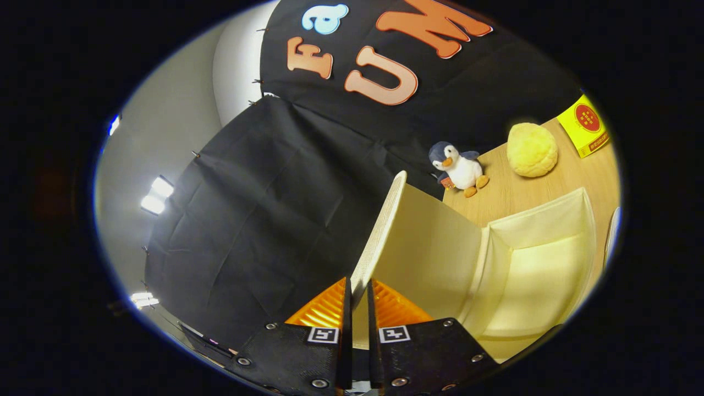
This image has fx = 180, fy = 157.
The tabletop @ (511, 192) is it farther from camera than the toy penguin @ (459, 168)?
Nope.
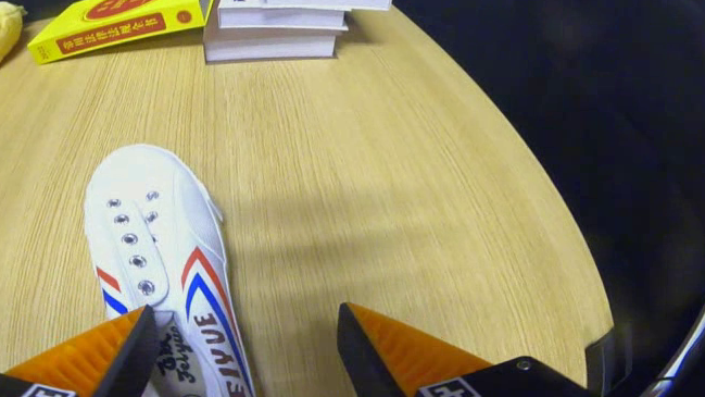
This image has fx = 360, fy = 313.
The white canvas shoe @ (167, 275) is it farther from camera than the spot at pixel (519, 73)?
Nope.
